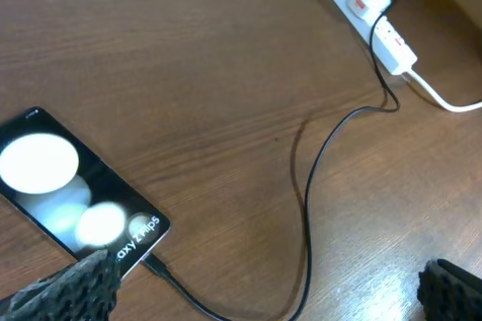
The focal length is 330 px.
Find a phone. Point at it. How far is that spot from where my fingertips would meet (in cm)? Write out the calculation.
Where the fingertips would meet: pixel (272, 274), depth ≈ 9.5 cm
Phone: pixel (28, 157), depth ≈ 27.2 cm
Forward = object depth - fingertip depth = 27.2 - 9.5 = 17.7 cm
Right of the fingertips ≈ -20.5 cm
Down from the fingertips ≈ -3.5 cm
Total distance = sqrt(forward^2 + right^2 + down^2) = sqrt(17.7^2 + (-20.5)^2 + (-3.5)^2) = 27.3 cm
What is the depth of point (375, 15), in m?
0.54
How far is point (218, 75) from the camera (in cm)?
40.1
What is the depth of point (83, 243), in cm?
26.0
